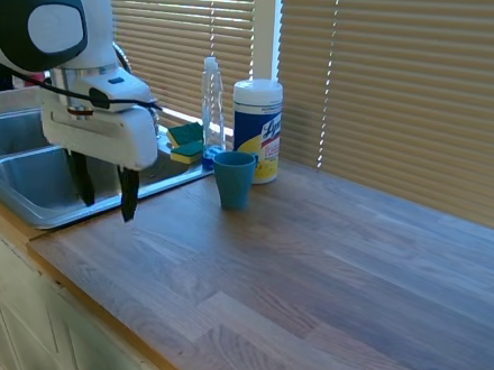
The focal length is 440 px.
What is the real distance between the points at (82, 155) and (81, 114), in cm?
9.6
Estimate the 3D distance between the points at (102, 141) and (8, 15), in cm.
19.2
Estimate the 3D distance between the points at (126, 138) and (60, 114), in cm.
13.3
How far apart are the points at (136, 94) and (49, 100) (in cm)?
15.4
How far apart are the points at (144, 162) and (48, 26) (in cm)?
18.3
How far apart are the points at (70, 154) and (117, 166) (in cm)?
10.0
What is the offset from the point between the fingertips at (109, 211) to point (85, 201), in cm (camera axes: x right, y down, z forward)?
-3.9, -1.6, 0.7
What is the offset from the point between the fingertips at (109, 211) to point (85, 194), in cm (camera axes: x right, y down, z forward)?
-3.7, -2.6, 0.3
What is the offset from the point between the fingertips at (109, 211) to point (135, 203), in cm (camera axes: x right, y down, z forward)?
4.6, -0.9, -3.4
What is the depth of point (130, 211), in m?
0.653
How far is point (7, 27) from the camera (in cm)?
42.8
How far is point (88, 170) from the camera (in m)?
0.679
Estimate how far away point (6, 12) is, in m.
0.424
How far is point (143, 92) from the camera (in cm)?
55.3
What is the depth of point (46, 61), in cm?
46.3
